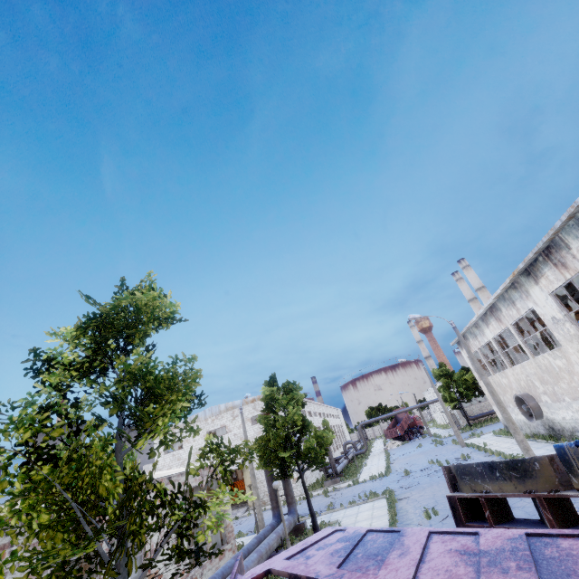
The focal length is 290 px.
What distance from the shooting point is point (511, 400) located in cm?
2550

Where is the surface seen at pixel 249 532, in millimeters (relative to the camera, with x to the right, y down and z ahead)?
(-3118, 18813, 22422)

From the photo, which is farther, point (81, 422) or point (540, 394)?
point (540, 394)

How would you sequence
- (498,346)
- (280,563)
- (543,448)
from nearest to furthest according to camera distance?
(280,563) → (543,448) → (498,346)

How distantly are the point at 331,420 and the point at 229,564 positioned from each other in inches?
2436

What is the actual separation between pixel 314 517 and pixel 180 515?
13.6 m

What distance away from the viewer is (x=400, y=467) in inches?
1185

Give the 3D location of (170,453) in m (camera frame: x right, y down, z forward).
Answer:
(-15.69, 21.66, 38.19)

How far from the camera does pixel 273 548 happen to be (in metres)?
13.3

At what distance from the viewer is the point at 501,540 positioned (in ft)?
9.70

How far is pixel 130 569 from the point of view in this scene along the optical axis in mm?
4625

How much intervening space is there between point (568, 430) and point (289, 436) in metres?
18.6

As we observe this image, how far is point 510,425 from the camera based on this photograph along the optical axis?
16.4 meters

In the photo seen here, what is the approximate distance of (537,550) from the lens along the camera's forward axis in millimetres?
2666

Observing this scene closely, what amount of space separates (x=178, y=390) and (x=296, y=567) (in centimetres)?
397

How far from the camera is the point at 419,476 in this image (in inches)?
910

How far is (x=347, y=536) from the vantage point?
4465 millimetres

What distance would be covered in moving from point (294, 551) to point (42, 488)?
13.0 feet

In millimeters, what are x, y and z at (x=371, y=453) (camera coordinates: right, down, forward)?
(15237, 30557, 53875)

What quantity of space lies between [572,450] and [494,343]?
2172 centimetres

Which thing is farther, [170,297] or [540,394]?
[540,394]

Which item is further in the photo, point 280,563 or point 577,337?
point 577,337

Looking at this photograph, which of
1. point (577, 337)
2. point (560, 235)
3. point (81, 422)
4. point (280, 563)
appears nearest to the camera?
point (280, 563)
